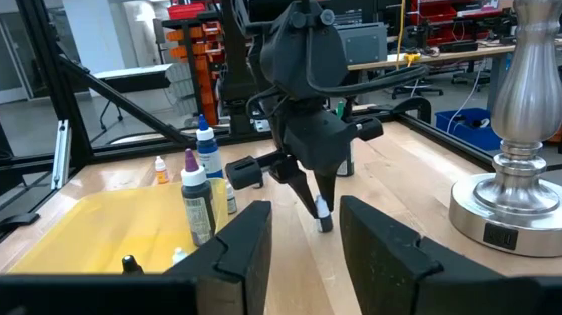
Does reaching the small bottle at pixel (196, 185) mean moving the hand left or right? Left.
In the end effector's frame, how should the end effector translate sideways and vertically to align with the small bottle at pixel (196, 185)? Left by 9.7 centimeters and down by 10.2 centimeters.
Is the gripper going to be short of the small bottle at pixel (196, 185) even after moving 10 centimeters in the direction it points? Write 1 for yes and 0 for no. 1
